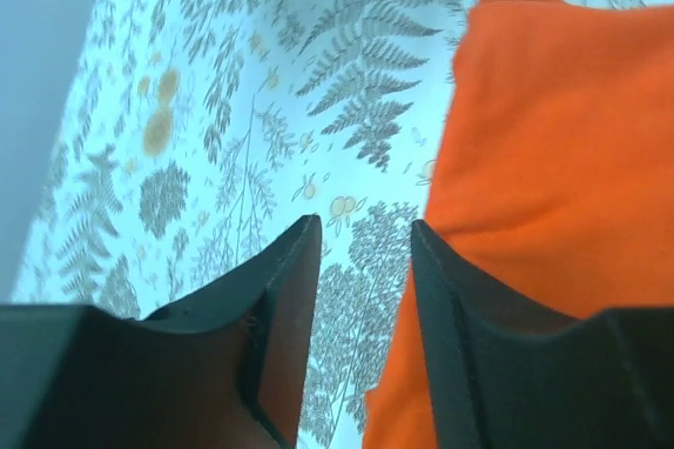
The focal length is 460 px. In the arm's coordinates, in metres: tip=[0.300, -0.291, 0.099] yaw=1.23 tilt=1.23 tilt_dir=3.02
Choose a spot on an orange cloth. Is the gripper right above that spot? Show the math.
Orange cloth: at (593, 173)
Where the gripper would land: (459, 252)
Error right in the image ≈ 0.064 m
Error up in the image ≈ 0.022 m
Image right, in the arm's axes = (cos(yaw), sin(yaw)) = (cos(1.23), sin(1.23)) = (0.334, 0.942)
Image up, in the arm's axes = (-sin(yaw), cos(yaw)) = (-0.942, 0.334)
Move = error right × image right + error up × image up = 0.064 × (0.334, 0.942) + 0.022 × (-0.942, 0.334) = (0.001, 0.068) m
New position = tip + move = (0.300, -0.291) + (0.001, 0.068) = (0.301, -0.223) m
Length of the move = √(0.001² + 0.068²) = 0.068 m
Lined up (within 0.02 m)? 0.068 ≥ 0.02, so no
